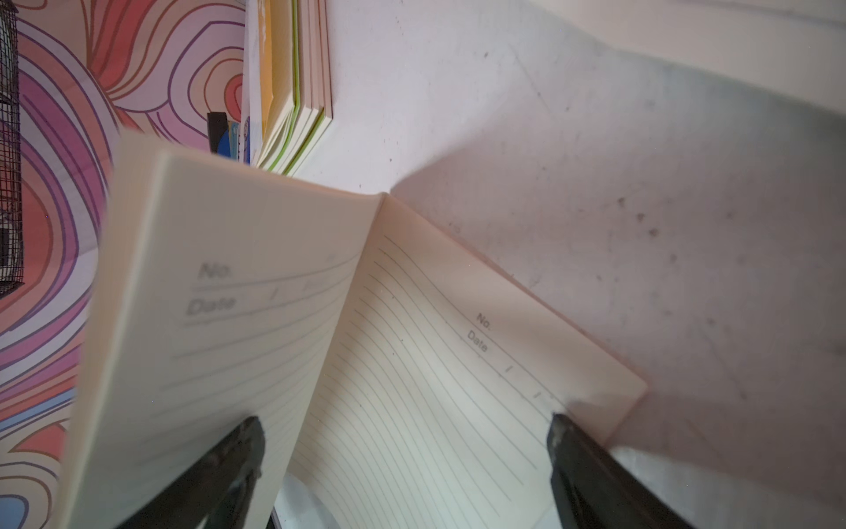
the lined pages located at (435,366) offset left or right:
Right: 1.1 cm.
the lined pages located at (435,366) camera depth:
14.4 cm.
